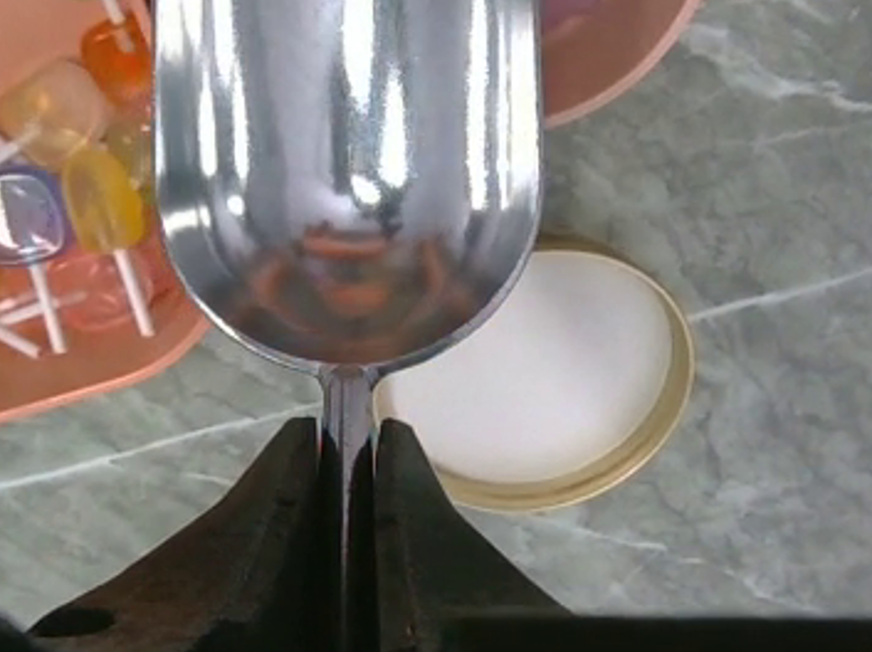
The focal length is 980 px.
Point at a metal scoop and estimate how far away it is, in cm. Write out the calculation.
Position in the image: (344, 33)
Edges: (196, 300), (502, 300)
Apparent size = 502 − 196 = 306 px
Physical size ≈ 4.4 cm
Depth = focal length × physical size ÷ apparent size = 980 × 4.4 ÷ 306 = 14.1 cm
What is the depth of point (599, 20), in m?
0.201
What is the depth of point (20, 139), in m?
0.212
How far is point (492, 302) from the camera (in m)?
0.140
